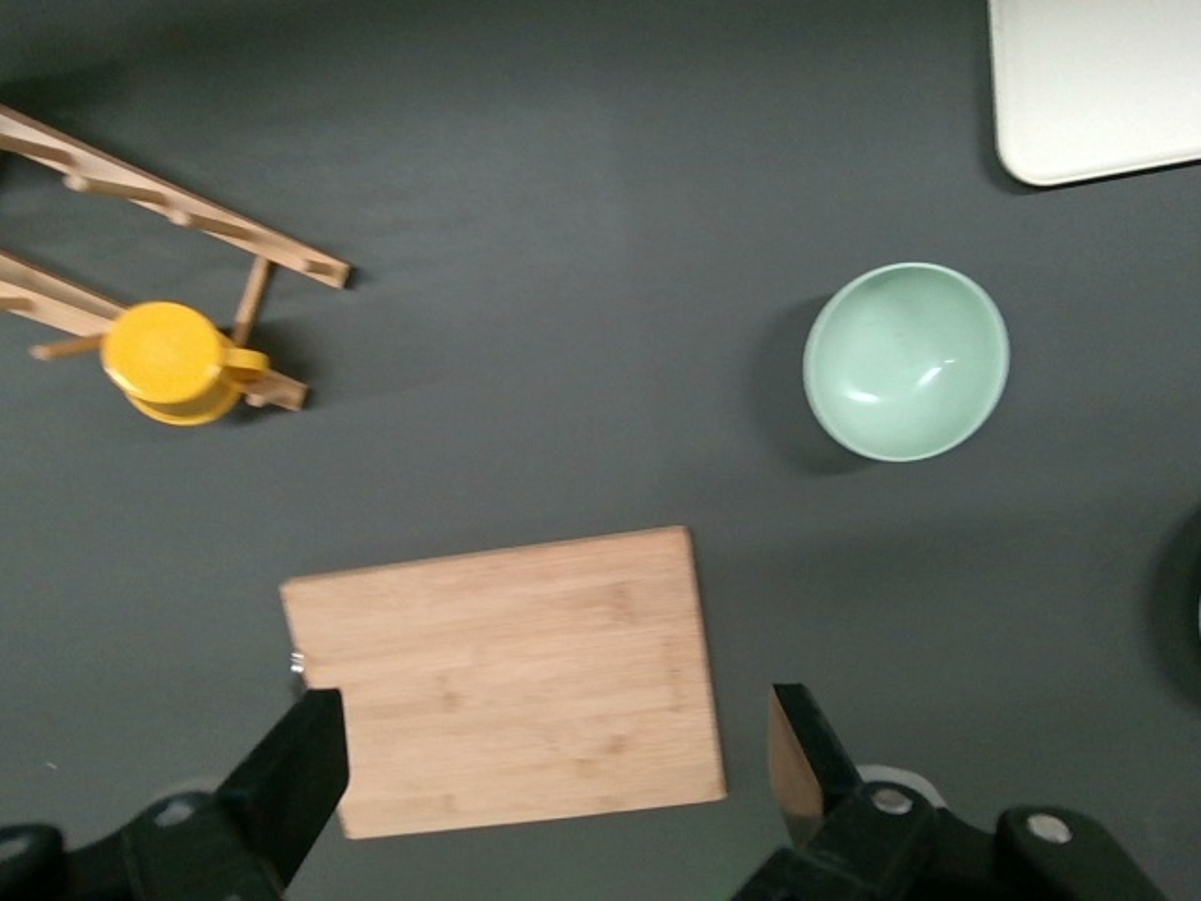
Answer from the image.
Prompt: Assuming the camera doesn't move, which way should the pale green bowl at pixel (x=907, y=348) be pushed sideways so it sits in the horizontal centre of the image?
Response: Left

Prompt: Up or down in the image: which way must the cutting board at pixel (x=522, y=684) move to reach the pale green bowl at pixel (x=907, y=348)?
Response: Up

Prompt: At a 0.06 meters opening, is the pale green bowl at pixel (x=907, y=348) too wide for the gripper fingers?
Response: Yes

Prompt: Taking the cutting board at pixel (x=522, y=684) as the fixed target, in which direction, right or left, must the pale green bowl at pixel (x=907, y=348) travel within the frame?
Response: Left

